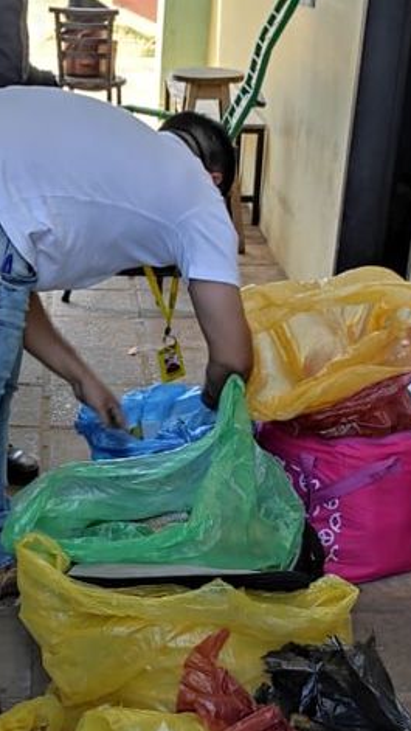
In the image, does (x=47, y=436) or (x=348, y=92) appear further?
(x=348, y=92)

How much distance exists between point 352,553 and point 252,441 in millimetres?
700

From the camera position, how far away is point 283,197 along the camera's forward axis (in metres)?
6.13

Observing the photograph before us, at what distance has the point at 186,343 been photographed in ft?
16.8

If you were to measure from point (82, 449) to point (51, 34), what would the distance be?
12.0m

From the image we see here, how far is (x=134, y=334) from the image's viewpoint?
518 centimetres

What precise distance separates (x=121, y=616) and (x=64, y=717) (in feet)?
0.82

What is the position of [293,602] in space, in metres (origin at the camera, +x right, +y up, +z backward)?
(0.18, -0.48, -2.56)

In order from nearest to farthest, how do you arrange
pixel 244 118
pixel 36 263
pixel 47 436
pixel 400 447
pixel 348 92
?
pixel 36 263
pixel 400 447
pixel 47 436
pixel 348 92
pixel 244 118

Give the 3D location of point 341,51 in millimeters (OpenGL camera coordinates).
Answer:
(518, 1194, -4945)

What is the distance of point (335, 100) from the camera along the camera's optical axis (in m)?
5.04

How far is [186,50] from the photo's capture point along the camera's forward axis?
9.39 metres

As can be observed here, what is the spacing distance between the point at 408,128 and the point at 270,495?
2.43 m

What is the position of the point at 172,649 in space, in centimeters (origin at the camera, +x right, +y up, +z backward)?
(-6, -54, -241)

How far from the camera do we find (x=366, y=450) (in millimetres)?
3151

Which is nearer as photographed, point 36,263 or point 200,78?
point 36,263

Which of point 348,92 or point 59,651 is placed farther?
point 348,92

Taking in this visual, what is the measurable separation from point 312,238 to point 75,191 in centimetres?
317

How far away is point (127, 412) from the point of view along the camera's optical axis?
3.26 metres

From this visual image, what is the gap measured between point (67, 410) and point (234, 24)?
14.5 ft

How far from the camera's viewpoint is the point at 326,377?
308 centimetres

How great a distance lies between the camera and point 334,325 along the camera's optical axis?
323 centimetres

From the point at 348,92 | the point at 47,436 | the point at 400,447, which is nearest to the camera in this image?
the point at 400,447
